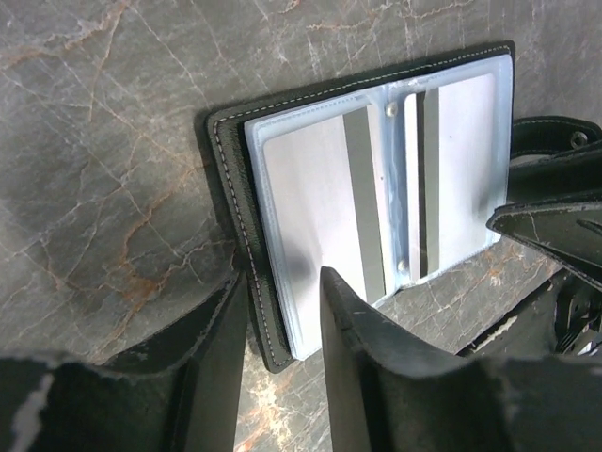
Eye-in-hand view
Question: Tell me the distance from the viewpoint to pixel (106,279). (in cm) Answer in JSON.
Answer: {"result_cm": 12.5}

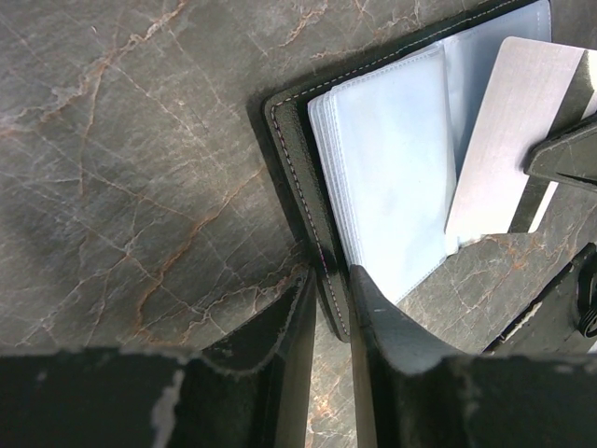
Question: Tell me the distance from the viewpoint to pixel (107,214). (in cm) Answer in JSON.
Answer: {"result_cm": 11.2}

